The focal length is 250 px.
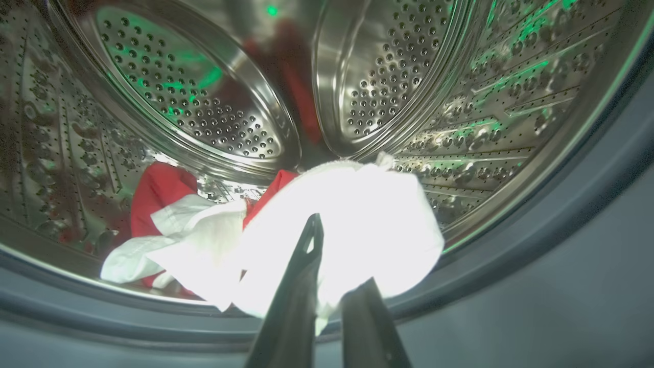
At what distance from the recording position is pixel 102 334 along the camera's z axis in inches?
5.45

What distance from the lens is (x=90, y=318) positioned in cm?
13.9

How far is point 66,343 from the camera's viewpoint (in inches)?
4.95

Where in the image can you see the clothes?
[373,214]
